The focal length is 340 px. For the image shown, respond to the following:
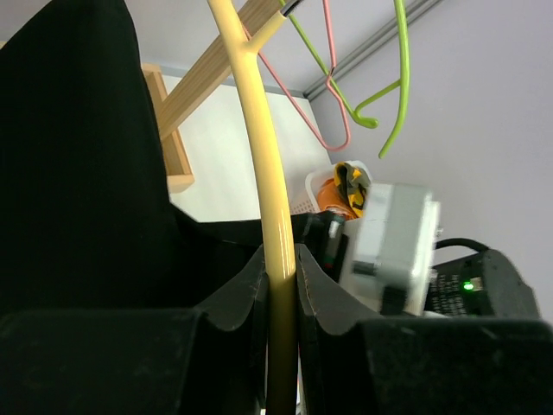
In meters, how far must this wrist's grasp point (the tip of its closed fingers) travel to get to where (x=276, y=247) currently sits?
0.040

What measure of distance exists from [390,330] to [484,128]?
85.5 cm

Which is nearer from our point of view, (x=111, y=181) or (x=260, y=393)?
(x=260, y=393)

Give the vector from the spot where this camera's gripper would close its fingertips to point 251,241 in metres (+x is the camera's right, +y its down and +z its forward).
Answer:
(-0.017, -0.001, 0.037)

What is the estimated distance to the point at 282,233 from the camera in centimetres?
11.0

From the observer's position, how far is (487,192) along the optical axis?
752mm

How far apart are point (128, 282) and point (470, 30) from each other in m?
0.860

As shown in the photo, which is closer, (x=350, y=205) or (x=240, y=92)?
(x=240, y=92)

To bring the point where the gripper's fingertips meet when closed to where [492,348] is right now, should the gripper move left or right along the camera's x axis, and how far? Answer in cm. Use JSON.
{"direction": "right", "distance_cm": 1.9}

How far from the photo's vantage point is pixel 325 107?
102.4 centimetres

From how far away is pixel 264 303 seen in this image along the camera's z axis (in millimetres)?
98

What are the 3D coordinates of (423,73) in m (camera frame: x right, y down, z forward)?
(0.347, -0.326, 0.814)

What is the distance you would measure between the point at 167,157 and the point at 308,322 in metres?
0.600

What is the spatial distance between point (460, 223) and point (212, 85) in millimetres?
651

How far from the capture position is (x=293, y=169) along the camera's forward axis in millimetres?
862

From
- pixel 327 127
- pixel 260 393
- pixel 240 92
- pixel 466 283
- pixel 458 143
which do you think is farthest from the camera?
pixel 327 127

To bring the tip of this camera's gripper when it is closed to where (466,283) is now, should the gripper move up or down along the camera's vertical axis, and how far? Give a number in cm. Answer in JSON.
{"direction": "down", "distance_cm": 2.0}

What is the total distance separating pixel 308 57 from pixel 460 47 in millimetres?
353

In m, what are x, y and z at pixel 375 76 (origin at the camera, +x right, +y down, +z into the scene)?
(0.254, -0.353, 0.901)

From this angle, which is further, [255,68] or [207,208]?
[207,208]

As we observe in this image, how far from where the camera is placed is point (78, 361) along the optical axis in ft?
0.102

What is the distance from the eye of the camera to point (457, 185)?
31.25 inches

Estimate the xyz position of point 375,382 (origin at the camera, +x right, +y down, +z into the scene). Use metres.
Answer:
(0.008, 0.016, 0.030)

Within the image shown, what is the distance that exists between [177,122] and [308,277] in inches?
20.70

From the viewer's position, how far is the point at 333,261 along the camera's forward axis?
0.183 m

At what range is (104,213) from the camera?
0.193m

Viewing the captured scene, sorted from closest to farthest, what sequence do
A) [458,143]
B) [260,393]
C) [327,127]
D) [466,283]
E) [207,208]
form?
[260,393], [466,283], [207,208], [458,143], [327,127]
